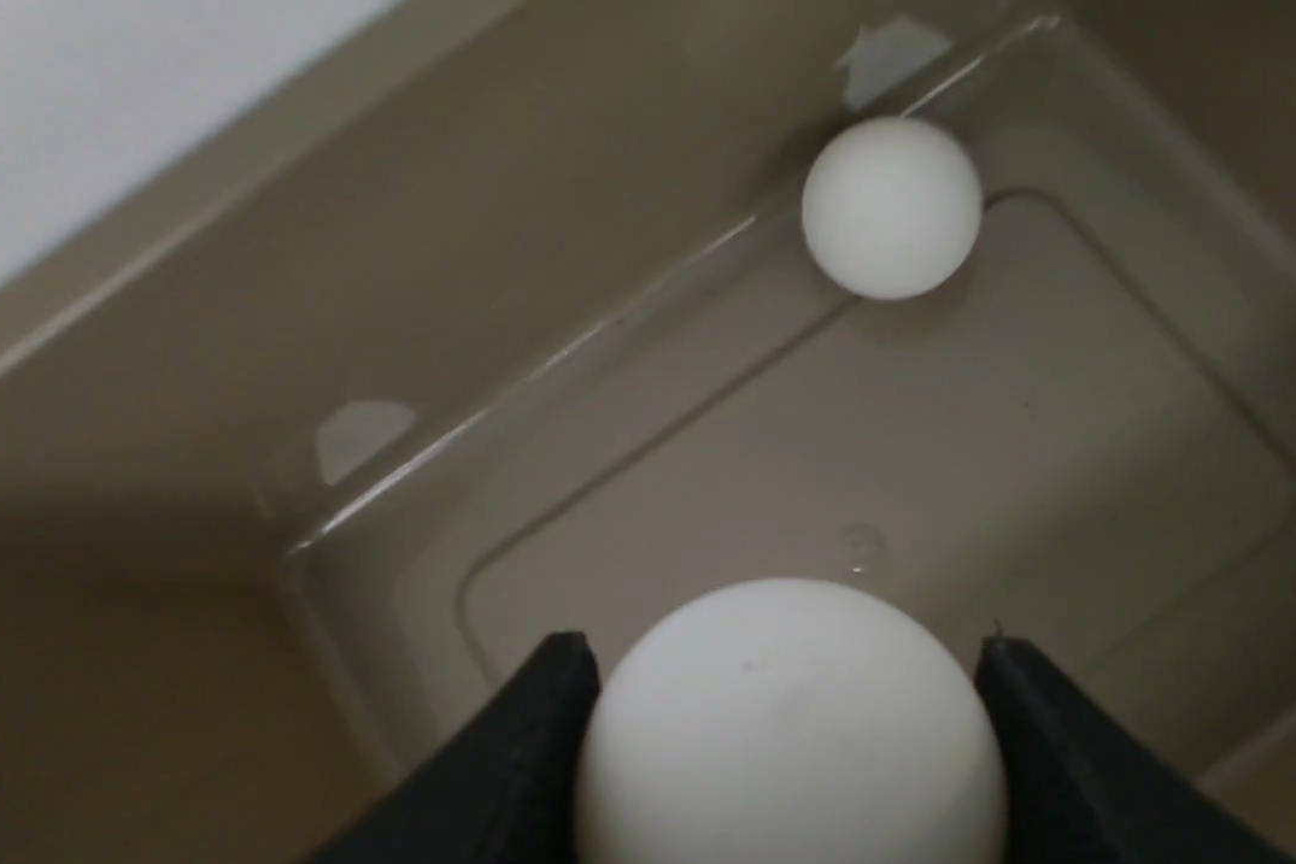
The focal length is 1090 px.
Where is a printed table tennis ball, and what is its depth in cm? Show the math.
Pixel: (792, 748)
Edge pixels: (590, 723), (990, 723)
Span in the image = 990 − 590 = 400 px
Actual span ≈ 3.6 cm
Depth = focal length × actual span ÷ span in the image = 1090 × 3.6 ÷ 400 = 9.8 cm
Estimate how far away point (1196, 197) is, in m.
0.256
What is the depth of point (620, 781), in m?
0.094
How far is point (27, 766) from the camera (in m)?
0.178
